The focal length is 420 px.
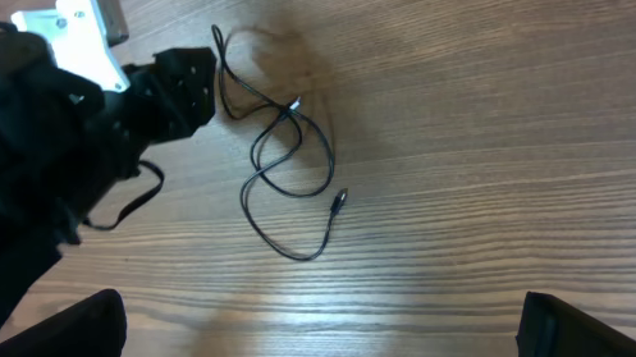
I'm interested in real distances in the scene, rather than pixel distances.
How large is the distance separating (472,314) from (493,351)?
41mm

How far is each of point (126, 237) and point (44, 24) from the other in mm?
325

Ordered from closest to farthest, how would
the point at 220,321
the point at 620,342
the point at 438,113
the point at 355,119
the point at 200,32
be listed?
1. the point at 620,342
2. the point at 438,113
3. the point at 355,119
4. the point at 200,32
5. the point at 220,321

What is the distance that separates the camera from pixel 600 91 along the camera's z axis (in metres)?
0.32

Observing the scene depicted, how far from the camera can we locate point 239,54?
17.11 inches

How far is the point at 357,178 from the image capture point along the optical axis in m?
0.41

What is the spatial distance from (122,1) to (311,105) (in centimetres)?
26.6

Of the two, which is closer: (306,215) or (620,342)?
(620,342)

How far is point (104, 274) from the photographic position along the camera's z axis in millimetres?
598

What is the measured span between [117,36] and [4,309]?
0.20m

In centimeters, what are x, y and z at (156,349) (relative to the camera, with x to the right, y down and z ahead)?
(-22.4, 23.8, 59.2)

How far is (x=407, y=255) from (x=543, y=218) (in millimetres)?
128

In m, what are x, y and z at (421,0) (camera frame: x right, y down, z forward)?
(0.091, -0.156, 0.353)

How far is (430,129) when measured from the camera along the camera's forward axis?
0.38m

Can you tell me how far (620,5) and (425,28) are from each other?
146 millimetres

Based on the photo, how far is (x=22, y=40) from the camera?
0.24m

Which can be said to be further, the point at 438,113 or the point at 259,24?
the point at 259,24

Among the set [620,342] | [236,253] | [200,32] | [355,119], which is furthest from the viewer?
[236,253]

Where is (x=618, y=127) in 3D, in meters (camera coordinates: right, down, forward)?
(0.239, -0.041, 0.318)

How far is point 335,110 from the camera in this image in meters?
0.41

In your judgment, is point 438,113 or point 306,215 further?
point 306,215

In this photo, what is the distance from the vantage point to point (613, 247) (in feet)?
1.12

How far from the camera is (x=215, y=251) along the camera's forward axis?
1.668 ft
